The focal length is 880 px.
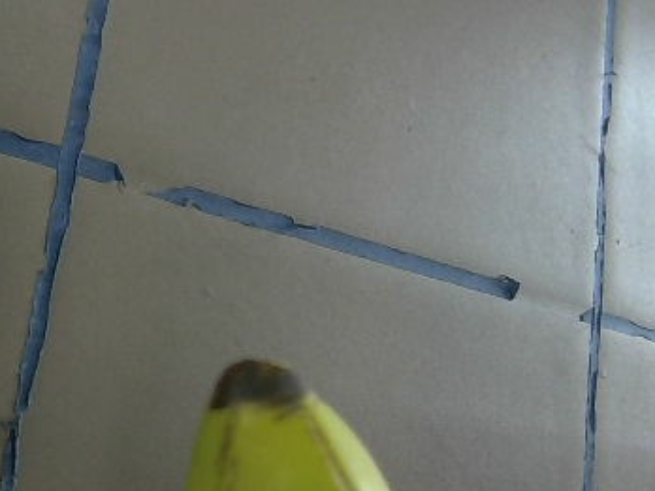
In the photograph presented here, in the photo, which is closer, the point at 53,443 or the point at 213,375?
the point at 53,443

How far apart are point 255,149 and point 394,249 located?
0.351 feet

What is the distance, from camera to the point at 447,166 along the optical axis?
522 mm

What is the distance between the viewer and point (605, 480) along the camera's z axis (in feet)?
1.992

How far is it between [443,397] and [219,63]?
0.227 metres

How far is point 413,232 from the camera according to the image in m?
0.499

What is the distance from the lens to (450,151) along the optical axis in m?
0.526

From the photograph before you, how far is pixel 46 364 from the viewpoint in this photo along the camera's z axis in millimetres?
347

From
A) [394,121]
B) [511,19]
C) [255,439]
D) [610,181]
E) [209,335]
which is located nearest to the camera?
[255,439]

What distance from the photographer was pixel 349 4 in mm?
477

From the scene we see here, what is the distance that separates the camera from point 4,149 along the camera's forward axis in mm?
339

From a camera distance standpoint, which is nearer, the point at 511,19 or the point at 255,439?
the point at 255,439

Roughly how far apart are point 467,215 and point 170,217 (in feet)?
0.685

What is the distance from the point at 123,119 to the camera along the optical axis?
37.7 centimetres

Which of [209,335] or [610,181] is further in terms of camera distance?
[610,181]

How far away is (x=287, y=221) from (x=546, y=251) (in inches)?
8.50

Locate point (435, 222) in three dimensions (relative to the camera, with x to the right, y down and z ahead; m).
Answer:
(0.061, -0.013, 0.513)

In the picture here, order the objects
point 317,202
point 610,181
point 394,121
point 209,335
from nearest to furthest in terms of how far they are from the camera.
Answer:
1. point 209,335
2. point 317,202
3. point 394,121
4. point 610,181

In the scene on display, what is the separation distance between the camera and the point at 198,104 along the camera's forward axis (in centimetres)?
40.5

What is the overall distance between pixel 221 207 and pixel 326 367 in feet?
0.331

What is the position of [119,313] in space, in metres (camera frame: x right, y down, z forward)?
(-0.089, 0.029, 0.371)

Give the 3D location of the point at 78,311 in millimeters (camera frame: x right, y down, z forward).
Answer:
(-103, 28, 357)

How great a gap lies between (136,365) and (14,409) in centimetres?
5.7
